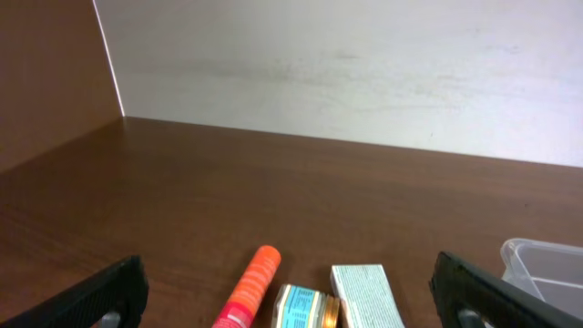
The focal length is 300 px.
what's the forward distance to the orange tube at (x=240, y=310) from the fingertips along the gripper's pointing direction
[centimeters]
Approximately 9.5 centimeters.
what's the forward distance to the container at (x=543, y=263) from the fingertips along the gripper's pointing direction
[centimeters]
Approximately 13.7 centimeters.
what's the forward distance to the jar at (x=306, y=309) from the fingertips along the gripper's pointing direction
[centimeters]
Approximately 9.2 centimeters.
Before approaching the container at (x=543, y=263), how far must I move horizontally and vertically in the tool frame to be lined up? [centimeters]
Right: 23.7 centimeters / down: 13.3 centimeters.
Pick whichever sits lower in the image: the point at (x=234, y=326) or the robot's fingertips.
The point at (x=234, y=326).
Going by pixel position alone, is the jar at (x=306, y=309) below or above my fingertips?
Below.
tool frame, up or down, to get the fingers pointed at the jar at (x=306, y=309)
Down.
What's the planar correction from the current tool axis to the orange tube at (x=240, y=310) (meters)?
Left: 0.043 meters / down: 0.143 meters.
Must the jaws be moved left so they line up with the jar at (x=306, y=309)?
No.
